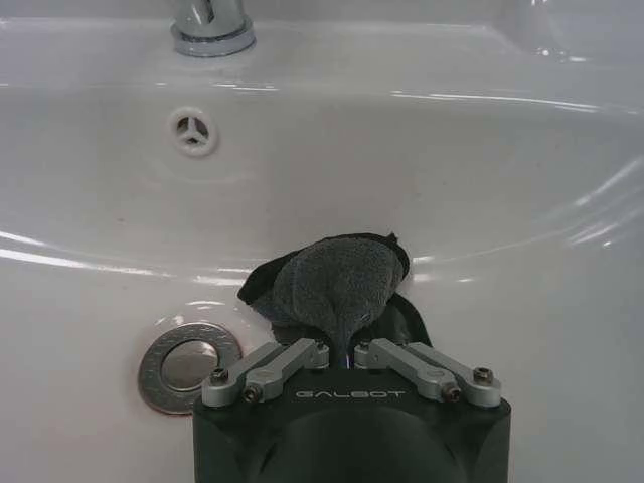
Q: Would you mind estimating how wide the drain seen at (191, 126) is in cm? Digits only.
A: 3.1
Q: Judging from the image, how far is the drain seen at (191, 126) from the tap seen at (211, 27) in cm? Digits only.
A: 6.1
